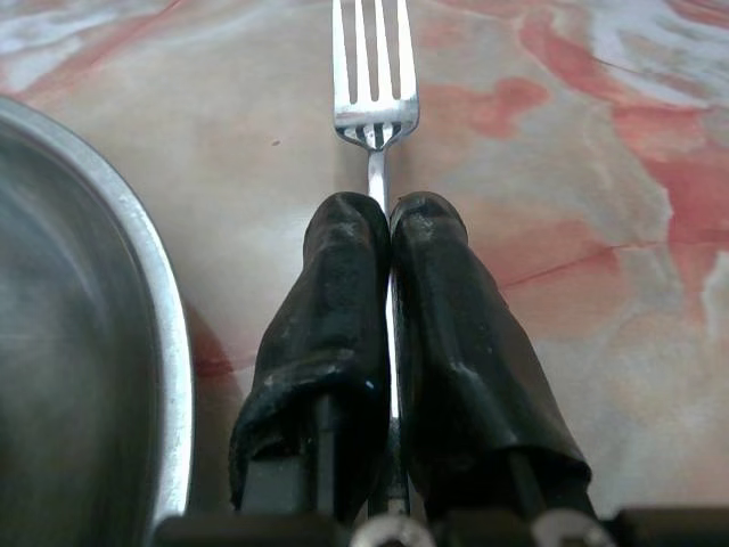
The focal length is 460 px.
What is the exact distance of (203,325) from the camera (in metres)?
0.103

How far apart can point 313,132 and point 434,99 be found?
0.140ft

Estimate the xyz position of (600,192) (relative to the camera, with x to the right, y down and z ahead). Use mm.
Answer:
(70, -23, 129)

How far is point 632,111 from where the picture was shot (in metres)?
0.151

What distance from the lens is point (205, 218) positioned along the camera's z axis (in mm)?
121

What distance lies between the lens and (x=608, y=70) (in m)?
0.165

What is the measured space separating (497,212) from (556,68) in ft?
0.257

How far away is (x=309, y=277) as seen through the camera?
0.085 m

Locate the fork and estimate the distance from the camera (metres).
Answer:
(377, 115), 0.135 metres

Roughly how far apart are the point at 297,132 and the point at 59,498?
10.8 centimetres

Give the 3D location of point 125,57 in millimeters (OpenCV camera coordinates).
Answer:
(-86, -79, 166)

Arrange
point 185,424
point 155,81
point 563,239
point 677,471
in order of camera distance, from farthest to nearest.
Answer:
point 155,81
point 563,239
point 677,471
point 185,424

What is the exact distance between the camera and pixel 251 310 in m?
0.105

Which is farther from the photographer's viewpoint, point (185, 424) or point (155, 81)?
point (155, 81)

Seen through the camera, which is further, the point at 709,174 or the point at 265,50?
the point at 265,50

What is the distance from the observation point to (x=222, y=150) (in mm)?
136

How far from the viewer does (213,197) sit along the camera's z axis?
12.6 cm

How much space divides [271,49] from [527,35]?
0.328 feet
